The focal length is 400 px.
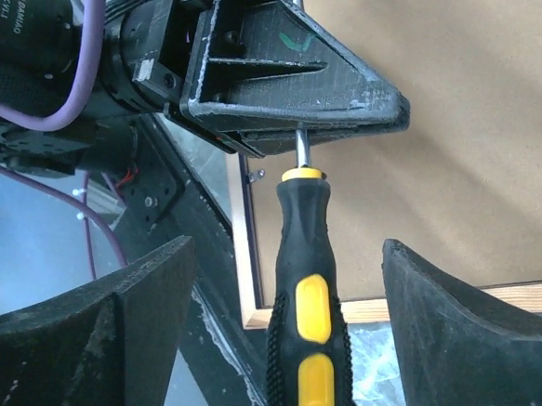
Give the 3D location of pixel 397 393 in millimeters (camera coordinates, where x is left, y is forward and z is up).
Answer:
(-87, 271, -130)

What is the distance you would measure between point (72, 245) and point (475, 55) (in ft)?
1.629

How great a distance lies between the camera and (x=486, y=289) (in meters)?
0.227

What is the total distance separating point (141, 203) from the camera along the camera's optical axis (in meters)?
0.441

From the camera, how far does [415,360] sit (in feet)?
0.334

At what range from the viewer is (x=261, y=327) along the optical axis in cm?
31.9

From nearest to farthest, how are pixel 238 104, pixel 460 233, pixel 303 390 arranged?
pixel 303 390 → pixel 238 104 → pixel 460 233

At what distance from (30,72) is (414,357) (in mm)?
206

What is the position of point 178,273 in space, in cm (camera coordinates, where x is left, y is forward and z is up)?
(2.9, 13.0, -2.2)

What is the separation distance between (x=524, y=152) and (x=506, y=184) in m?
0.021

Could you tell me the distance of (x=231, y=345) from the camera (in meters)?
0.359

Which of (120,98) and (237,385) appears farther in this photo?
(237,385)

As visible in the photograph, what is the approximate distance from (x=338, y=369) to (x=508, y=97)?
198mm

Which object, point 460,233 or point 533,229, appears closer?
point 533,229

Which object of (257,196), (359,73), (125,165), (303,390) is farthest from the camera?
(125,165)

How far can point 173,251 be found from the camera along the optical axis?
0.128m

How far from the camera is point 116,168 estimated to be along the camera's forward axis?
0.441 metres

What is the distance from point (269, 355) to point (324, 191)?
6.1cm

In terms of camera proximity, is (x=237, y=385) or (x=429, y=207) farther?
(x=237, y=385)

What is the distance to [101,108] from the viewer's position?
240mm

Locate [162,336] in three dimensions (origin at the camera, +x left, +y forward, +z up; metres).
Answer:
(0.030, 0.117, -0.038)

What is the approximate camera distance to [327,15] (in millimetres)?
313

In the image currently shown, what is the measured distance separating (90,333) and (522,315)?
0.084m
